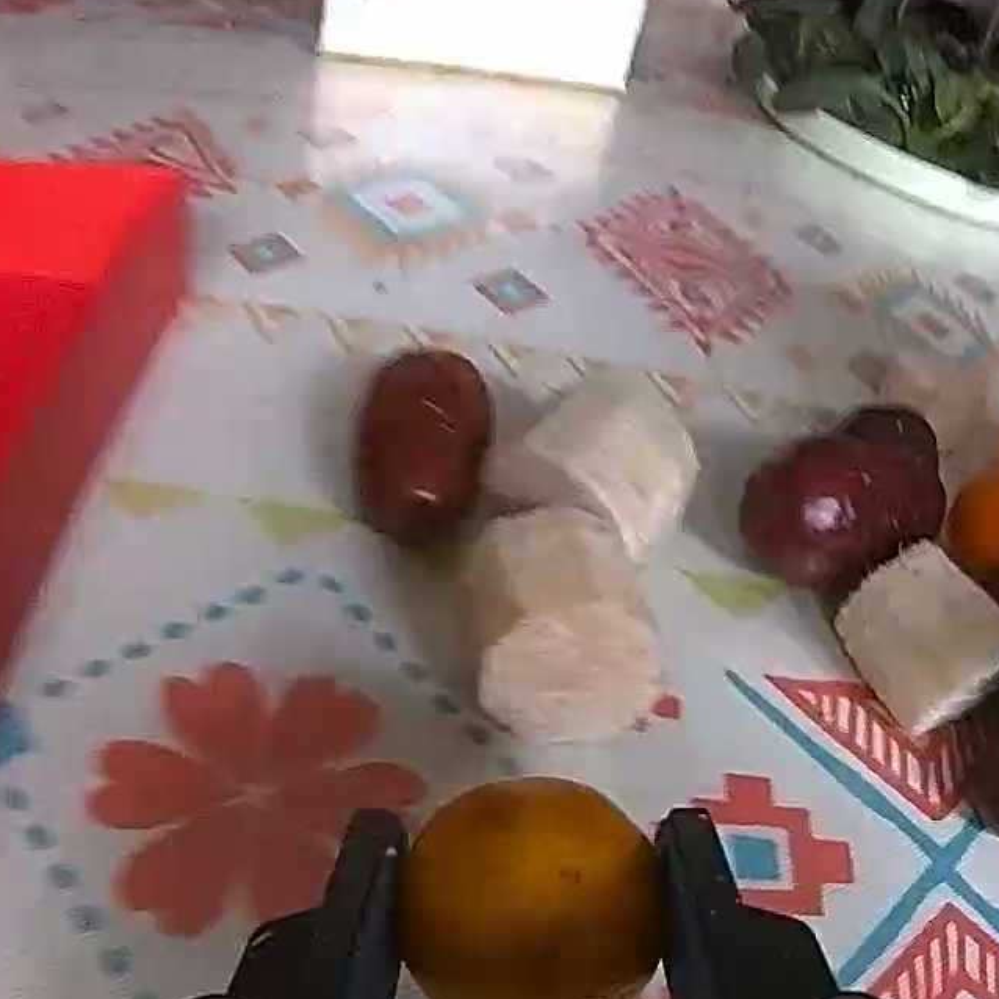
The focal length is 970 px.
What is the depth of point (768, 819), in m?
0.166
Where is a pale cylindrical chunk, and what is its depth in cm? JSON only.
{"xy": [556, 614], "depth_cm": 14.7}
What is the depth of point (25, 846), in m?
0.133
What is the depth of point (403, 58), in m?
0.375
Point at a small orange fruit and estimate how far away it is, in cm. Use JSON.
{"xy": [531, 926], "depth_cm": 10.4}
